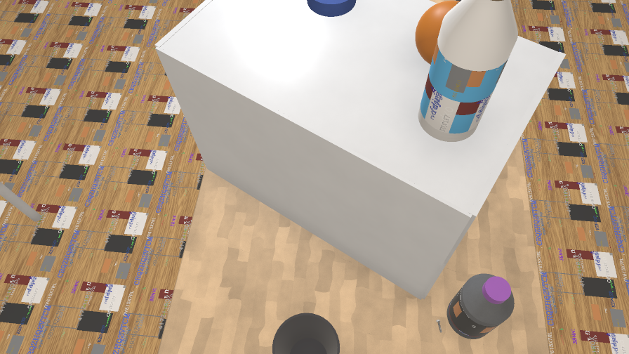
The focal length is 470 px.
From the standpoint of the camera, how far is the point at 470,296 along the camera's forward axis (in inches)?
23.14

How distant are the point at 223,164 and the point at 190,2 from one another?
1.592 meters

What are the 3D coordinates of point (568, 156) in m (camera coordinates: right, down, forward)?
(0.878, -0.069, 1.641)

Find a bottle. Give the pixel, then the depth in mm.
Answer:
(480,305), 577 mm

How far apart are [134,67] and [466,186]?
1741mm

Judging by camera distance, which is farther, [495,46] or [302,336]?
[302,336]

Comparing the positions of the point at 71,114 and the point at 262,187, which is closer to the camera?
the point at 262,187

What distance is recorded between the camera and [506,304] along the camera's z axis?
0.575 metres

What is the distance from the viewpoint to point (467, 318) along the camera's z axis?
604 mm

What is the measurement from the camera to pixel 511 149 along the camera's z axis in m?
0.482

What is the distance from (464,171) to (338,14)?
255mm

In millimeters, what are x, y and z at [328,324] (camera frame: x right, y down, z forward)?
(17, 185, 595)

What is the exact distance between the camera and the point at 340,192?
57.0 cm

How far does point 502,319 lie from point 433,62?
1.108ft

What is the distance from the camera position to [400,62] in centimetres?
54.6

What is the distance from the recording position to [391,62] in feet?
1.791

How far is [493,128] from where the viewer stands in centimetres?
49.6

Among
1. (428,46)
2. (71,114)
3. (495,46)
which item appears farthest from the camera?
(71,114)
